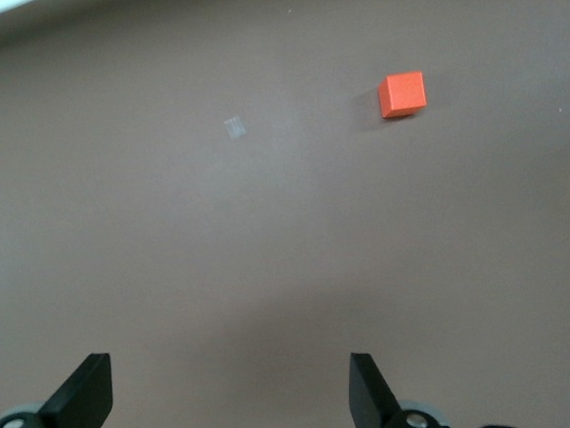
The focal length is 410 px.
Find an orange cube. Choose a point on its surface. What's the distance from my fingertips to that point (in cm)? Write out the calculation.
Where the fingertips would meet: at (232, 362), depth ≈ 16.4 cm
Orange cube: at (401, 90), depth ≈ 55.7 cm
Forward = object depth - fingertip depth = 55.7 - 16.4 = 39.3 cm
Right of the fingertips ≈ 21.0 cm
Down from the fingertips ≈ -22.6 cm
Straight-line distance = √(forward² + right² + down²) = √(39.3² + 21.0² + (-22.6)²) = 50.0 cm
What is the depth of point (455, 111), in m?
0.598
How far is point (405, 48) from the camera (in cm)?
59.9
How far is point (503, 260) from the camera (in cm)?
59.8
